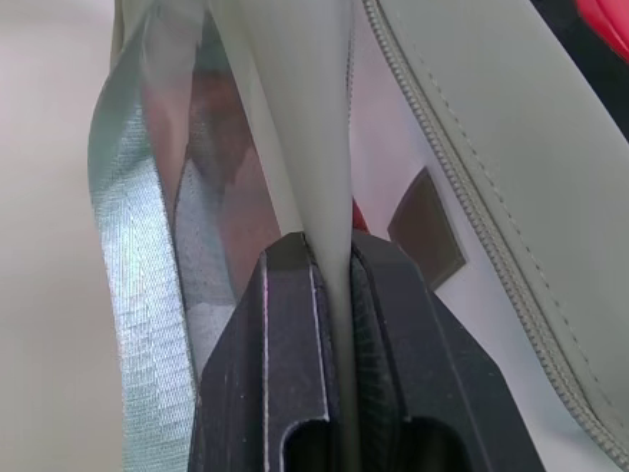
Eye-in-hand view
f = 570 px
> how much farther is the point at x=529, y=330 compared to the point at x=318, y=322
approx. 2.6 cm
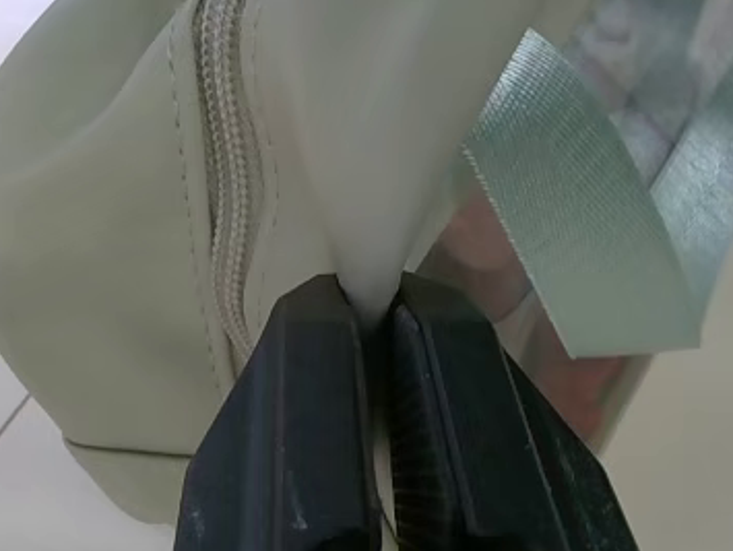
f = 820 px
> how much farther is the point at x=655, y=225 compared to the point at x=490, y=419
approx. 6.0 cm
